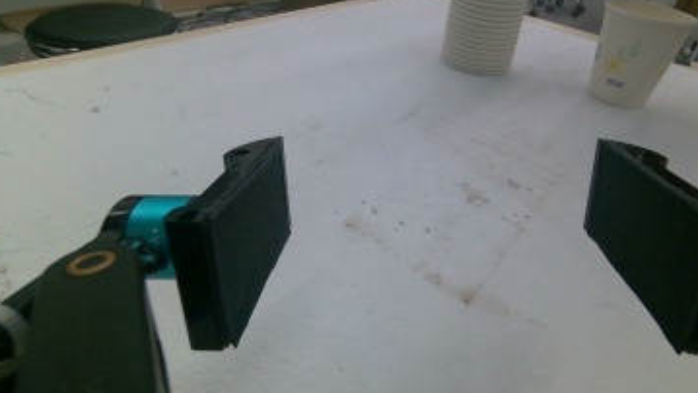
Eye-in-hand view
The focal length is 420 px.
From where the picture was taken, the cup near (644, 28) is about 33.7 cm away.
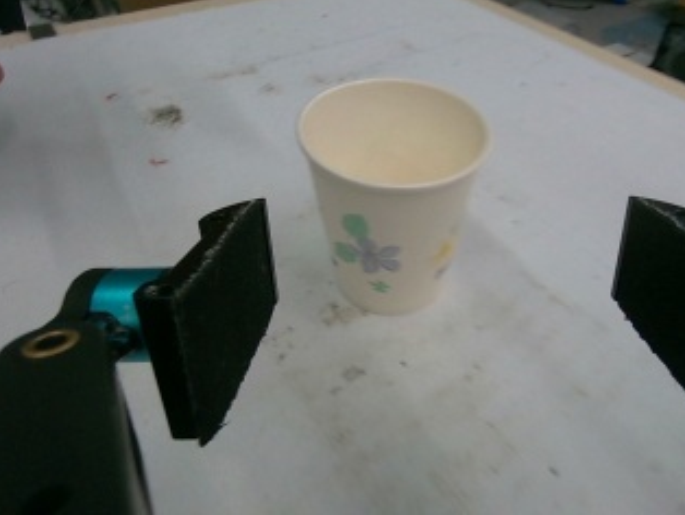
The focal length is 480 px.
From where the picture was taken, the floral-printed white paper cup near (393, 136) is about 20.5 cm away.
